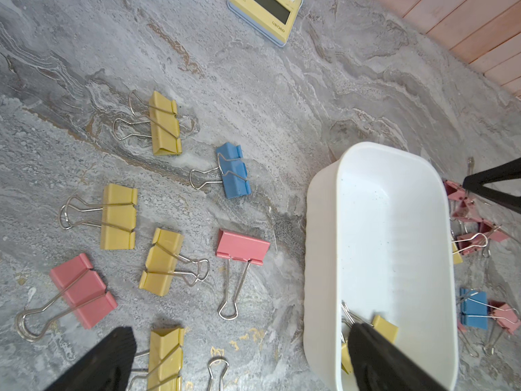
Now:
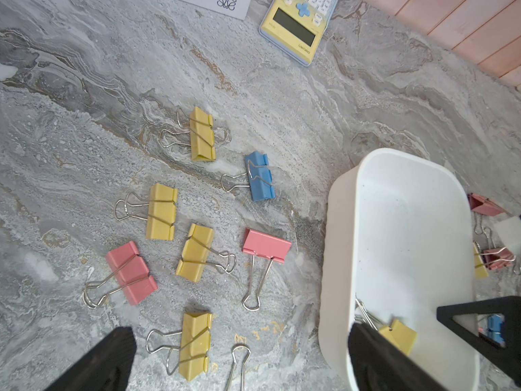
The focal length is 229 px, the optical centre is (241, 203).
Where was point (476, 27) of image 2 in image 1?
[449, 11]
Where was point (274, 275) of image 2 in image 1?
[252, 278]
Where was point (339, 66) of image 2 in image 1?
[316, 48]
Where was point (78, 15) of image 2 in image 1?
out of view
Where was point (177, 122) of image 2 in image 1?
[133, 110]
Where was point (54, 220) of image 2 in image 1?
out of view
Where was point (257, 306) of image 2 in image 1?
[235, 313]
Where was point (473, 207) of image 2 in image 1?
[448, 194]
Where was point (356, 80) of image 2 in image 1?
[333, 63]
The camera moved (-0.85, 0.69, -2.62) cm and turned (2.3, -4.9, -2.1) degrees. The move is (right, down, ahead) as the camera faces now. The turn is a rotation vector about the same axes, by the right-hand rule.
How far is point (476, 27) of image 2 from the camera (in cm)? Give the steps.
Match in image 1: (449, 11)
Lens distortion: small, but non-square pixels can throw off triangulation
Estimated depth ≈ 39.6 cm
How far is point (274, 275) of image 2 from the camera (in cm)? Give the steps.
Match in image 1: (252, 278)
Lens distortion: small
With the camera's turn undone = (252, 278) rotated by (-2.3, 4.9, 2.1) degrees = (269, 290)
Disparity in y = 290 − 275 = 15 px
Pixels from centre = 290 − 203 = 87 px
Depth = (focal length × move down − pixels from centre × move ahead) ÷ disparity = (229 × 0.69 − 87 × (-2.62)) ÷ 15 = (158.01 − (-227.94)) ÷ 15 = 385.95 ÷ 15 = 25.7 cm
